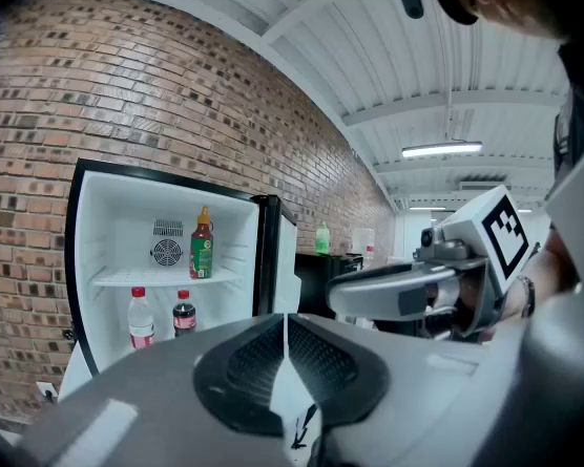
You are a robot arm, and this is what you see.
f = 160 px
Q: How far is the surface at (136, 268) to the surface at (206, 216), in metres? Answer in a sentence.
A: The distance of the surface at (136, 268) from the surface at (206, 216) is about 0.272 metres.
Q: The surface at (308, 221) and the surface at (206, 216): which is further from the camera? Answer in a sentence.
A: Ranking the surface at (308, 221) and the surface at (206, 216) by depth, the farther comes out as the surface at (308, 221).
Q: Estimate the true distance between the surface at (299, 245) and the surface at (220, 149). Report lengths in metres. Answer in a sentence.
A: In the real scene, the surface at (299, 245) and the surface at (220, 149) are separated by 0.807 metres, point to point.
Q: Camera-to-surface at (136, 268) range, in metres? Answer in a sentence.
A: Measured from the camera, the surface at (136, 268) is 0.327 metres away.
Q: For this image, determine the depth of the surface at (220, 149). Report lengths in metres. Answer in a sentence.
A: The camera is separated from the surface at (220, 149) by 0.679 metres.
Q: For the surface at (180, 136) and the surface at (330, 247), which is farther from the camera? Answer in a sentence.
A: Of the surface at (180, 136) and the surface at (330, 247), the more distant from the viewpoint is the surface at (330, 247).
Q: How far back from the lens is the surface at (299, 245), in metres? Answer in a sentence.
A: From the viewpoint of this photo, the surface at (299, 245) is 1.168 metres away.
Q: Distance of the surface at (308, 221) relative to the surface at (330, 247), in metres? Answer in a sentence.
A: The surface at (330, 247) and the surface at (308, 221) are 0.445 metres apart.
